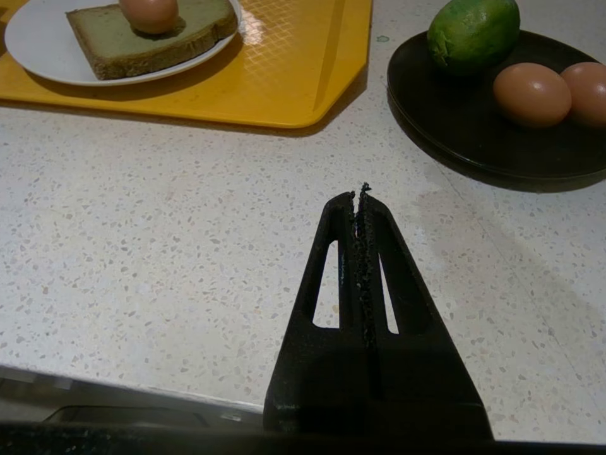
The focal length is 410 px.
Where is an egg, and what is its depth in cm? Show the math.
Pixel: (531, 90)
Endpoints: (532, 63), (532, 127)
Size in the image = 127 − 63 = 64 px
Actual size ≈ 4.6 cm
Depth = focal length × actual size / size in the image = 410 × 4.6 / 64 = 29.5 cm
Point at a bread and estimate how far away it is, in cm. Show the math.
Pixel: (127, 54)
Endpoints: (81, 46), (237, 22)
Size in the image = √((237 − 81)² + (46 − 22)²) = 158 px
Actual size ≈ 12.9 cm
Depth = focal length × actual size / size in the image = 410 × 12.9 / 158 = 33.5 cm
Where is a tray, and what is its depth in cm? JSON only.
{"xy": [276, 79], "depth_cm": 34.1}
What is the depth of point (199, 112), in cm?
30.5
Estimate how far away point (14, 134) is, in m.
0.302
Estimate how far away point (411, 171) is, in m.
0.293
